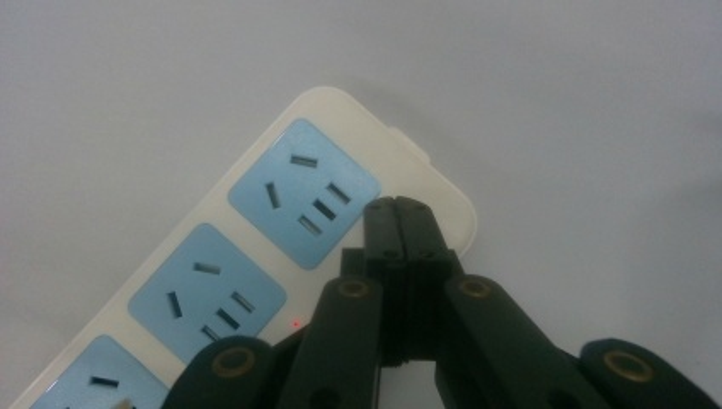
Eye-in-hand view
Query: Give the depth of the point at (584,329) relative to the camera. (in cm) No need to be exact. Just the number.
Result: 14
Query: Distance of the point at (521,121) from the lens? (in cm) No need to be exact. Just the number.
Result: 15
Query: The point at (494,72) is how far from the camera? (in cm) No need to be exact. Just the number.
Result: 15
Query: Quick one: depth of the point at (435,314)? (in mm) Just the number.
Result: 79
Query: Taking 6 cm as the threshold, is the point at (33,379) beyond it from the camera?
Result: Yep
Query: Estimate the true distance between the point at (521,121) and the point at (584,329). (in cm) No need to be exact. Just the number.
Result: 8
